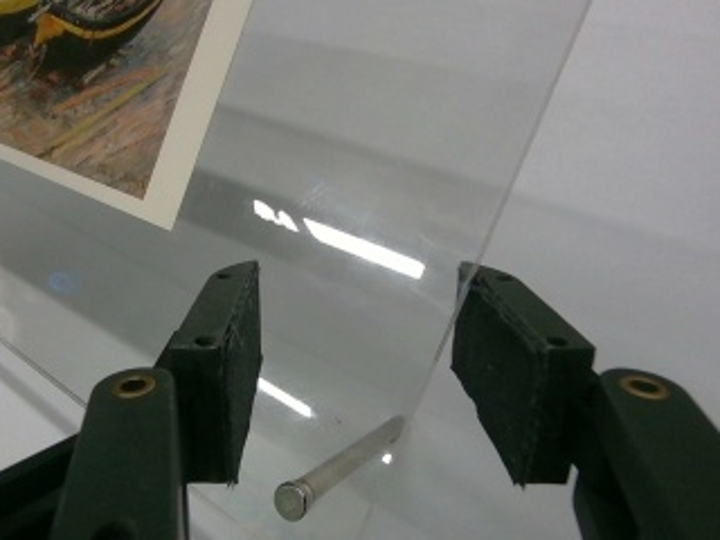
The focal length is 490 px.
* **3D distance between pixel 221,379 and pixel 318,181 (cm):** 17.7
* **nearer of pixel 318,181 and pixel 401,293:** pixel 401,293
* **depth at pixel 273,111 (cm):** 27.8
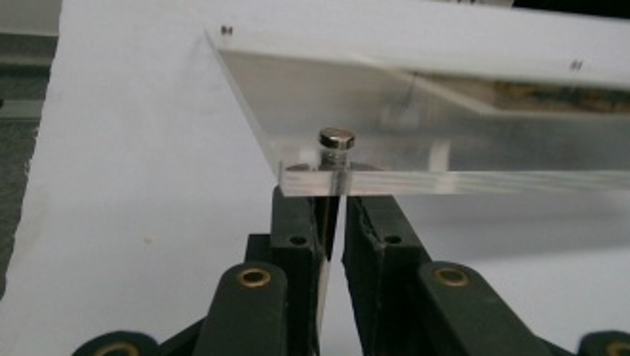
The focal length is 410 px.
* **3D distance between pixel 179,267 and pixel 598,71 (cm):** 44.0
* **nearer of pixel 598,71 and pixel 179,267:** pixel 179,267
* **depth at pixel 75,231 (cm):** 15.1
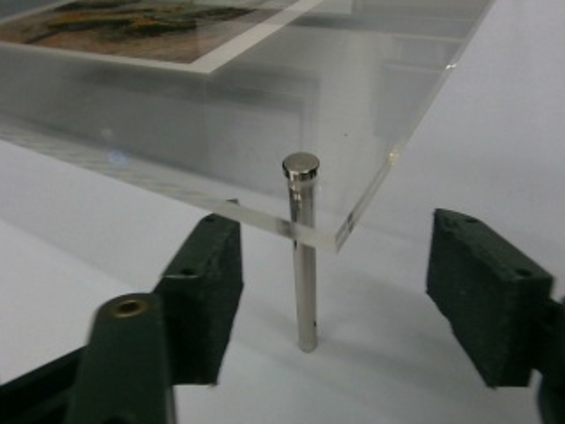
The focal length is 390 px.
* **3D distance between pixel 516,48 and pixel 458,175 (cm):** 8.8
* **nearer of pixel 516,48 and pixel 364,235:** pixel 364,235
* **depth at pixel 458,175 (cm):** 14.7
